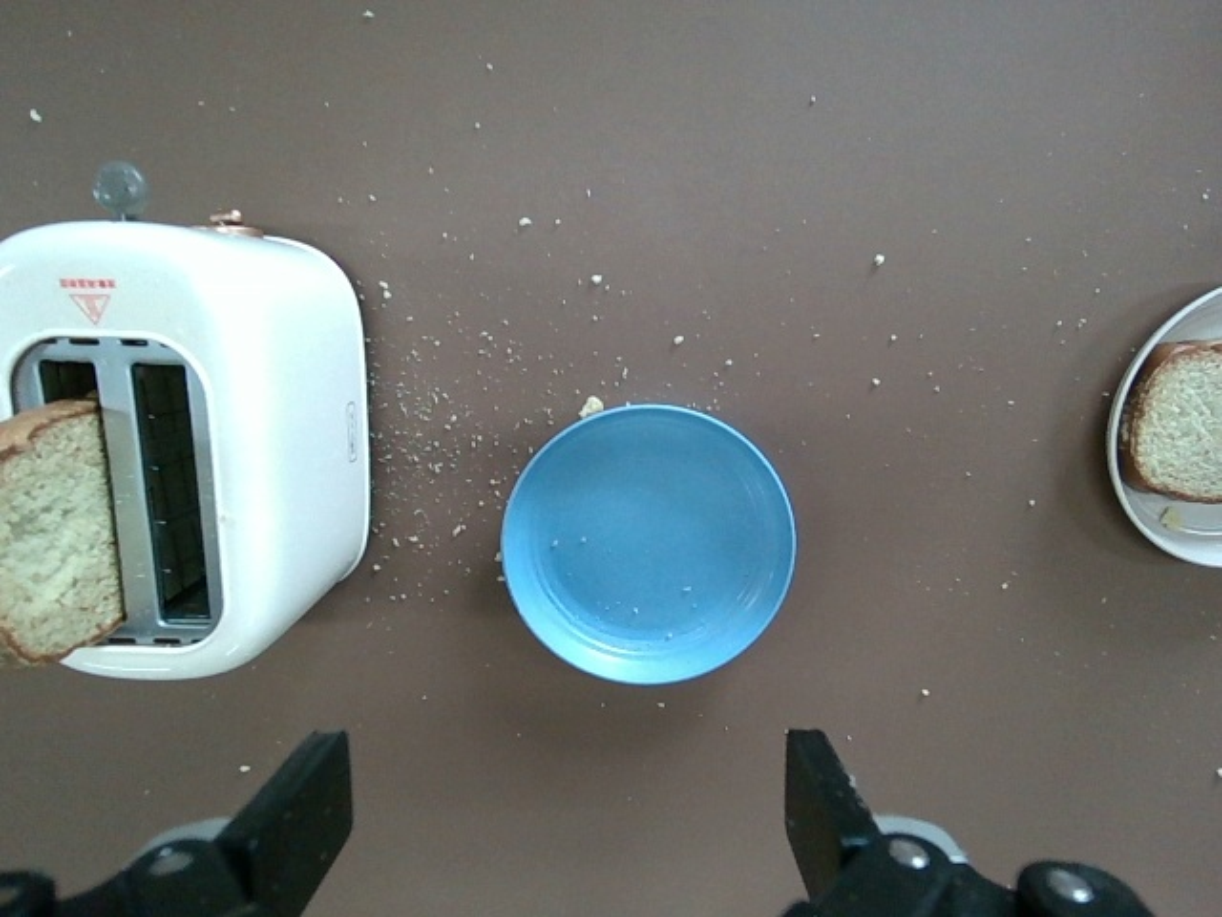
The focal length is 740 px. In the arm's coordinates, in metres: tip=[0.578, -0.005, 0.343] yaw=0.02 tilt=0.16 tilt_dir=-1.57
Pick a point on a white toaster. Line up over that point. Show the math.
White toaster: at (218, 342)
Spot straight below the gripper: (602, 438)
Offset right in the picture ≈ -0.167 m
Offset up in the picture ≈ 0.077 m
Picture right, in the arm's axes = (cos(yaw), sin(yaw)) = (cos(0.02), sin(0.02)) = (1.000, 0.020)
Picture up, in the arm's axes = (-sin(yaw), cos(yaw)) = (-0.020, 1.000)
Move = offset right × picture right + offset up × picture up = -0.167 × (1.000, 0.020) + 0.077 × (-0.020, 1.000) = (-0.169, 0.074) m
Goal = tip + move = (0.578, -0.005) + (-0.169, 0.074) = (0.409, 0.069) m
Distance to move = √((-0.169)² + 0.074²) = 0.184 m
Lined up already (within 0.02 m)? 0.184 ≥ 0.02, so no
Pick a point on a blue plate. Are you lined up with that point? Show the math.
Blue plate: at (652, 543)
Spot straight below the gripper: (602, 438)
Offset right in the picture ≈ 0.032 m
Offset up in the picture ≈ -0.078 m
Picture right, in the arm's axes = (cos(yaw), sin(yaw)) = (cos(0.02), sin(0.02)) = (1.000, 0.020)
Picture up, in the arm's axes = (-sin(yaw), cos(yaw)) = (-0.020, 1.000)
Move = offset right × picture right + offset up × picture up = 0.032 × (1.000, 0.020) + (-0.078) × (-0.020, 1.000) = (0.034, -0.077) m
Goal = tip + move = (0.578, -0.005) + (0.034, -0.077) = (0.612, -0.082) m
Distance to move = √(0.034² + (-0.077)²) = 0.084 m
Lined up (within 0.02 m)? 0.084 ≥ 0.02, so no
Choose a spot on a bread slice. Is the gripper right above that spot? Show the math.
Bread slice: at (62, 591)
Spot straight below the gripper: (602, 438)
Offset right in the picture ≈ -0.237 m
Offset up in the picture ≈ -0.027 m
Picture right, in the arm's axes = (cos(yaw), sin(yaw)) = (cos(0.02), sin(0.02)) = (1.000, 0.020)
Picture up, in the arm's axes = (-sin(yaw), cos(yaw)) = (-0.020, 1.000)
Move = offset right × picture right + offset up × picture up = -0.237 × (1.000, 0.020) + (-0.027) × (-0.020, 1.000) = (-0.236, -0.032) m
Goal = tip + move = (0.578, -0.005) + (-0.236, -0.032) = (0.342, -0.037) m
Distance to move = √((-0.236)² + (-0.032)²) = 0.238 m
Lined up (within 0.02 m)? 0.238 ≥ 0.02, so no
